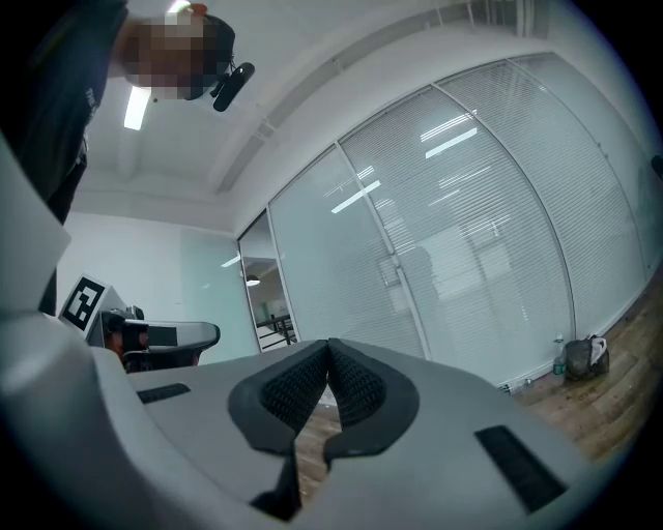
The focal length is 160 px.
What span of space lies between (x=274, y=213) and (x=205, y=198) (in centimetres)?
168.7

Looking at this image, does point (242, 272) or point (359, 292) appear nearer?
point (359, 292)

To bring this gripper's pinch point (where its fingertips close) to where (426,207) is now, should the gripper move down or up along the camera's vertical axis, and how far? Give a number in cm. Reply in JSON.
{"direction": "up", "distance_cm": 42.3}

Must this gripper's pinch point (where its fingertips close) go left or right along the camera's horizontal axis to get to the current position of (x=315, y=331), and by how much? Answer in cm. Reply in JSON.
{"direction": "left", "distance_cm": 13.1}

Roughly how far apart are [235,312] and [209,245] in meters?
1.087

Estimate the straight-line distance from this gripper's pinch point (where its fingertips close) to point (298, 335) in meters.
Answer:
1.576

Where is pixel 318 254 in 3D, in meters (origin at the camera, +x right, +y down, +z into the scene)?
(-0.105, -0.079, 1.384)

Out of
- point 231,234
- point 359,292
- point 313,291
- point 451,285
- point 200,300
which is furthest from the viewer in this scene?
point 231,234

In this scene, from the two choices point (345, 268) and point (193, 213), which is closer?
point (345, 268)

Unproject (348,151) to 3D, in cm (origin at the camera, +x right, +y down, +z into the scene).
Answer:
(16.6, -101.7, 124.6)

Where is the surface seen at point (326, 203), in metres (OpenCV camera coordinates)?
(-0.032, -0.538, 1.358)

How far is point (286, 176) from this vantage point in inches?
66.34

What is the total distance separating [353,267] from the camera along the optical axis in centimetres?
119.9

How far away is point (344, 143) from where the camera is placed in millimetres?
1273

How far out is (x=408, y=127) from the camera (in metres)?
0.948

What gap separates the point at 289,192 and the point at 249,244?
44.42 inches

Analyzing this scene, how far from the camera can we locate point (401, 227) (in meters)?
1.008

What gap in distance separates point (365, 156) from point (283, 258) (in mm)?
1261

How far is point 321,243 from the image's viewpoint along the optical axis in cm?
137.3

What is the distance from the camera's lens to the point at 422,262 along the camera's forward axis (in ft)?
3.049

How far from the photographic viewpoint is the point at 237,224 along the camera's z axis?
2.302 metres

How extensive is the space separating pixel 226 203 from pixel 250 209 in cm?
85.0

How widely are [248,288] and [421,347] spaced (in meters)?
2.245

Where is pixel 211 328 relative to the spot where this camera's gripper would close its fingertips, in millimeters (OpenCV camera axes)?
(-127, 21, 38)

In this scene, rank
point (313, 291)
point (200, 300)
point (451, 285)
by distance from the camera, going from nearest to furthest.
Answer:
point (451, 285) → point (313, 291) → point (200, 300)

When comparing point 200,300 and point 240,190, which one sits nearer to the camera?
point 200,300

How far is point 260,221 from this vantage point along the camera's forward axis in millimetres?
2053
